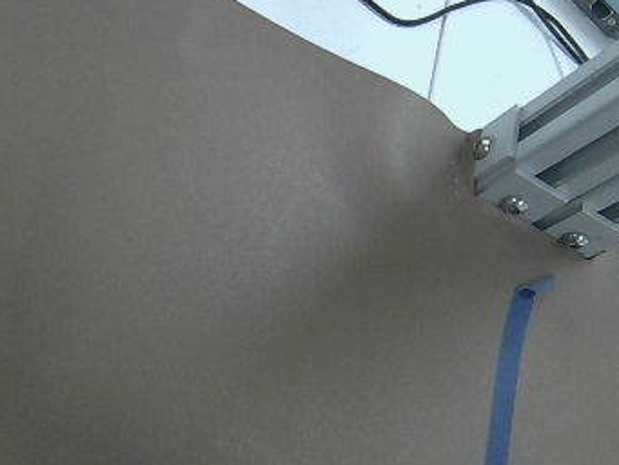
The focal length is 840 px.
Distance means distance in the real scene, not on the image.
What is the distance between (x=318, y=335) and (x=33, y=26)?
0.139 metres

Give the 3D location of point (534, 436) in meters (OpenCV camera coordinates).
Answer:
(0.084, 0.076, 0.320)

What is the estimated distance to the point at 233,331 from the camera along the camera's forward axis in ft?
0.885

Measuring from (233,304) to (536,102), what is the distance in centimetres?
14.6

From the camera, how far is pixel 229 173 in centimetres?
29.4

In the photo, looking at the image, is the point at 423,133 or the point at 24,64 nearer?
the point at 24,64

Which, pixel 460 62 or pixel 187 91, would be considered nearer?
pixel 187 91

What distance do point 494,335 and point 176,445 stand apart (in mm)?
140

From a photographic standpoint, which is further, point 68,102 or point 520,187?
point 520,187

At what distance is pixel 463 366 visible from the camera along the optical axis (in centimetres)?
31.5

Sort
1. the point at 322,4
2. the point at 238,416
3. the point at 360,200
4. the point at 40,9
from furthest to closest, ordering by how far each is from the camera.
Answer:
1. the point at 322,4
2. the point at 360,200
3. the point at 40,9
4. the point at 238,416

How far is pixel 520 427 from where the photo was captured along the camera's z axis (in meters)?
0.318

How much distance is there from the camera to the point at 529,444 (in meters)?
0.317

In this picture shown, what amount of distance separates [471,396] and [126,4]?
0.187 metres

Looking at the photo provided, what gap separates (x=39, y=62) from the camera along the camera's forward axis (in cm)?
27.1

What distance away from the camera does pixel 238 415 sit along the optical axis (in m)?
0.259

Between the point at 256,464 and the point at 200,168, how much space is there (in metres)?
0.101

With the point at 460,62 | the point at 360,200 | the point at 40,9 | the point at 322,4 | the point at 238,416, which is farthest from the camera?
the point at 460,62

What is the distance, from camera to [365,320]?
0.983 ft

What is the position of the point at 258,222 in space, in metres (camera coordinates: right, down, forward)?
(-0.018, -0.003, 0.292)

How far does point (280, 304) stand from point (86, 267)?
0.221 ft

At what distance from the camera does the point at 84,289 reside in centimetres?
24.9

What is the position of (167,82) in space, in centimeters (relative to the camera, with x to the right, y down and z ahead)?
(-4.9, -5.2, 29.5)
